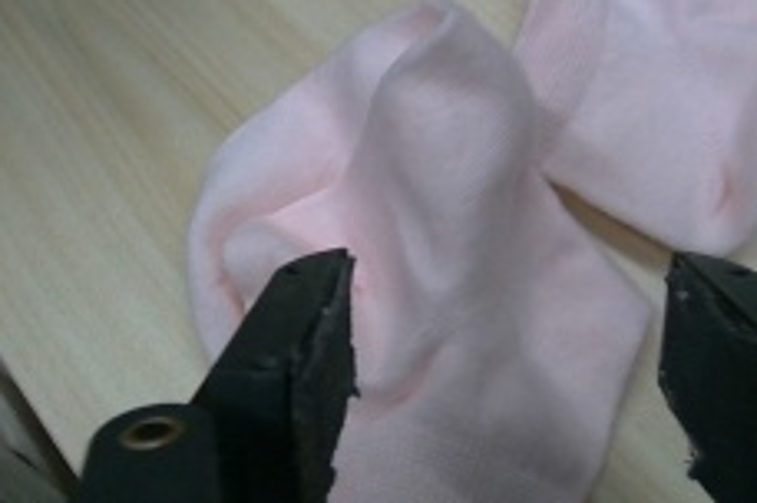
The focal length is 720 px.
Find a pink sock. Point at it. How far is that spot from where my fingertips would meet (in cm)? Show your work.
Where the fingertips would meet: at (501, 303), depth ~ 11.2 cm
Pink sock: at (381, 167), depth ~ 13.7 cm
Ahead = object depth - fingertip depth = 13.7 - 11.2 = 2.5 cm
Right of the fingertips ~ -2.1 cm
Down from the fingertips ~ -2.4 cm
Total distance = sqrt(ahead**2 + right**2 + down**2) = sqrt(2.5**2 + (-2.1)**2 + (-2.4)**2) = 4.1 cm
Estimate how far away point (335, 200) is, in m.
0.157
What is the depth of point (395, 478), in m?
0.133
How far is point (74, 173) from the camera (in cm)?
18.0
